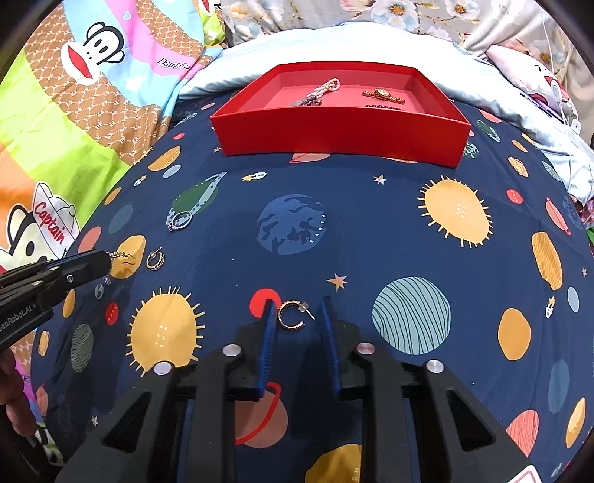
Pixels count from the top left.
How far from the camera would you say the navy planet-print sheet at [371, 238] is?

146 mm.

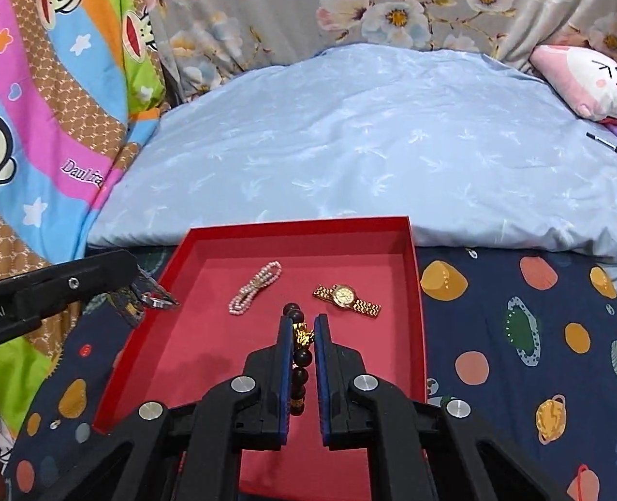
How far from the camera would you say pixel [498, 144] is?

380 mm.

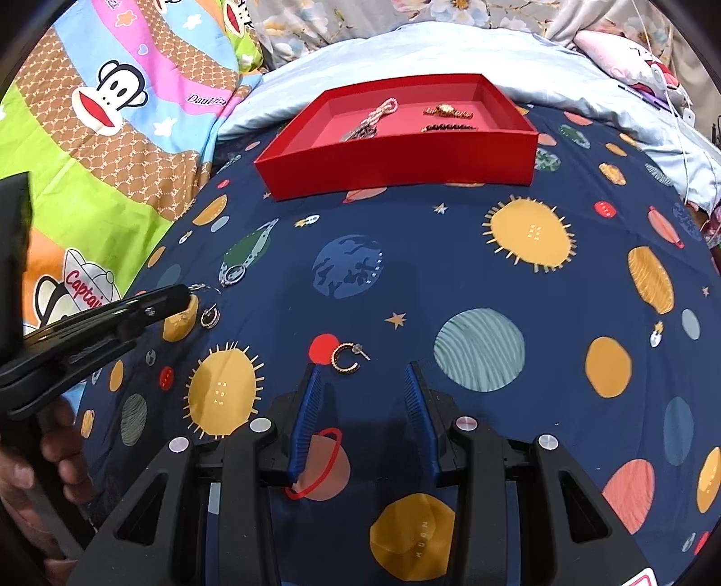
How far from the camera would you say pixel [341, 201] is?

225 mm.

